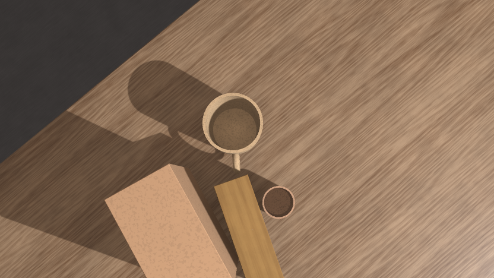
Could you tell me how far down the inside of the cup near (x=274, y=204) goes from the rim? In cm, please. 4.8 cm
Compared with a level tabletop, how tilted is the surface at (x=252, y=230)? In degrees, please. 0 deg
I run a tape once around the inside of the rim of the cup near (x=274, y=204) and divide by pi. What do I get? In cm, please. 4.6 cm
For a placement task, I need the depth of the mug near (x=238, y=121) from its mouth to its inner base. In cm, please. 10.6 cm
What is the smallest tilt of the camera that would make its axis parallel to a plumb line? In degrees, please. 5 deg
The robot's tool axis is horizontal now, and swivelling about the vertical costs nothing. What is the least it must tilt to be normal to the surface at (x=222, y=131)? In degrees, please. 90 deg
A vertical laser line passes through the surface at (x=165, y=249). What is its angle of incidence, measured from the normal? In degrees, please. 0 deg
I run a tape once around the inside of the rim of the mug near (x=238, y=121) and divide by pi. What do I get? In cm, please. 8.1 cm
